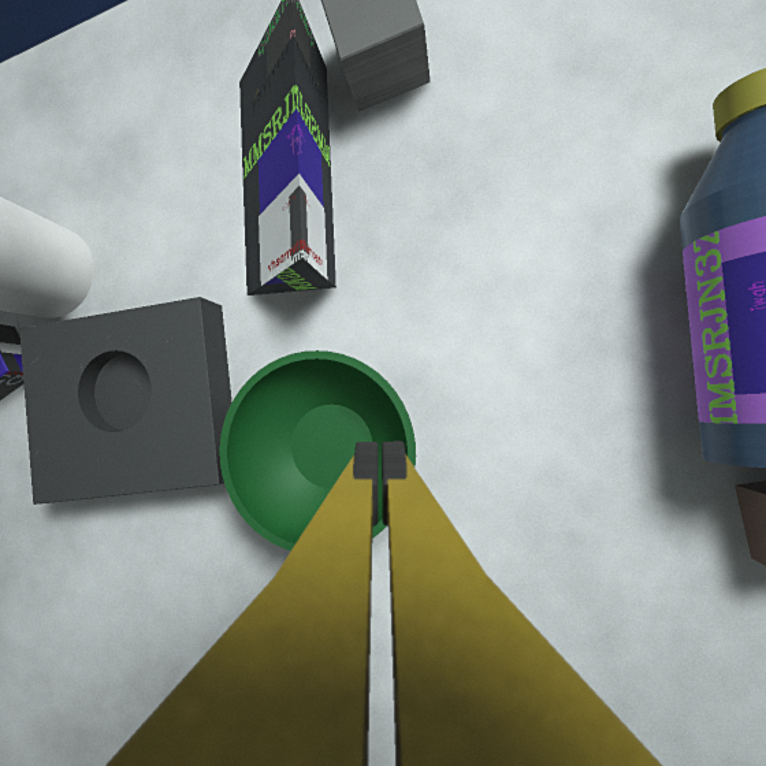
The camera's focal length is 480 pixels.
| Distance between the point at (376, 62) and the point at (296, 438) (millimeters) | 177 millimeters |
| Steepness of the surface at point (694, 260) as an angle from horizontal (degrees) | 88 degrees |
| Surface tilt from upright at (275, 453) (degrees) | 49 degrees |
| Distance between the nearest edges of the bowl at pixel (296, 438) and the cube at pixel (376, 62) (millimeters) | 125 millimeters |
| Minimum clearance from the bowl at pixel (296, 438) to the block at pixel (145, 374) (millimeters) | 9 millimeters |
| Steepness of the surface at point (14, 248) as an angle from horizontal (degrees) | 88 degrees |
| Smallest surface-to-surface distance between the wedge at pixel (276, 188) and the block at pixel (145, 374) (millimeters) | 15 millimeters |
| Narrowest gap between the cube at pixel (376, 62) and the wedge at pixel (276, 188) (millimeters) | 9 millimeters |
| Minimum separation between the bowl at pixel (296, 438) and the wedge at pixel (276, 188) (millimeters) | 35 millimeters |
